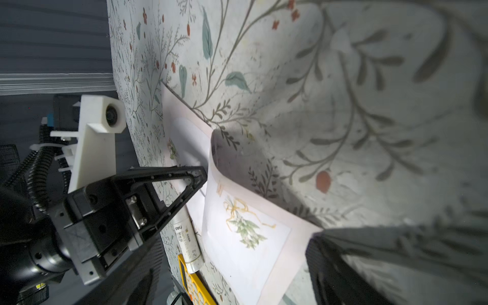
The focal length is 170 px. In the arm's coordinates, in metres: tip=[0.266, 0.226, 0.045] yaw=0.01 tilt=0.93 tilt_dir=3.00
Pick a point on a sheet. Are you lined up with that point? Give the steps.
Sheet: at (245, 238)
Where the gripper would land, going straight down: (273, 219)
Offset right in the picture ≈ -0.025 m
Offset up in the picture ≈ -0.035 m
Picture right, in the arm's axes = (cos(yaw), sin(yaw)) = (cos(0.01), sin(0.01)) = (1.000, 0.010)
Picture up, in the arm's axes = (-sin(yaw), cos(yaw)) = (-0.010, 1.000)
Move = offset right * picture right + offset up * picture up = -0.025 * (1.000, 0.010) + (-0.035) * (-0.010, 1.000) = (-0.025, -0.035) m
Target = tip + move = (0.266, 0.226) + (-0.025, -0.035) = (0.241, 0.191) m
Distance to move = sqrt((-0.025)^2 + (-0.035)^2) = 0.043 m
Lined up (within 0.02 m)? 0.043 >= 0.02, so no
